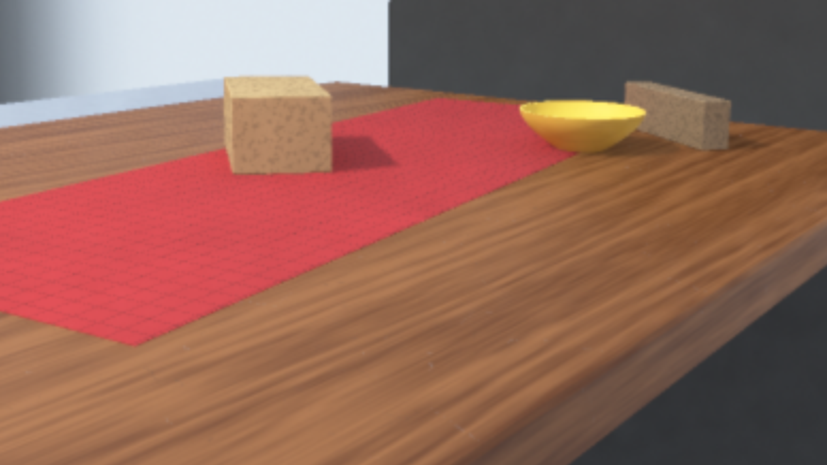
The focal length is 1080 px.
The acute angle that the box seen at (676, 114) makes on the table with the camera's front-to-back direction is 17 degrees.
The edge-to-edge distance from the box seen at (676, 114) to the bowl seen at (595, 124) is 4 cm.
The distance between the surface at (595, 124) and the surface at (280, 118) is 23 cm.
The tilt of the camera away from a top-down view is 75 degrees.
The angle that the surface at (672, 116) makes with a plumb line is 0 degrees.
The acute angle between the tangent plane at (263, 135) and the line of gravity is 0 degrees.
